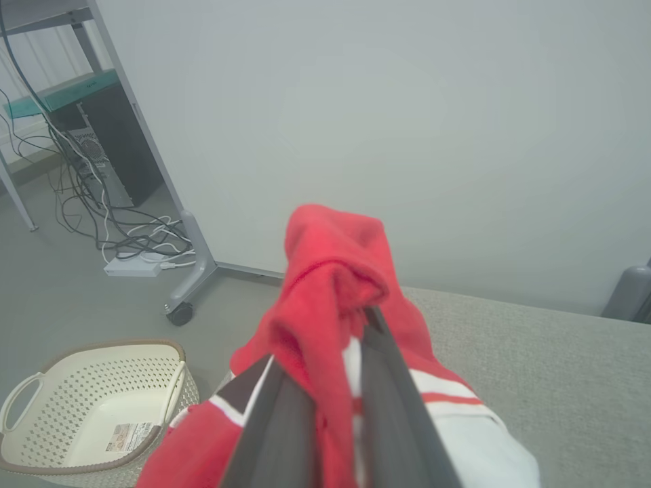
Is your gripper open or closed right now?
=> My gripper is closed, pinching some fabric.
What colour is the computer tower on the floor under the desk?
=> The computer tower is black.
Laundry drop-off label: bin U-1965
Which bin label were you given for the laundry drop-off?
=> The laundry drop-off label is bin U-1965.
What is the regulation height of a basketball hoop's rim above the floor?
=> A regulation basketball rim is 10 feet, or about 3.05 metres, above the floor.
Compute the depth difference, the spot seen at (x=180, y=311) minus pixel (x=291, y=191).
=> The spot seen at (x=180, y=311) sits 16.9cm further back.
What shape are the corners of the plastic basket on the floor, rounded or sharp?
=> The basket's corners are rounded.
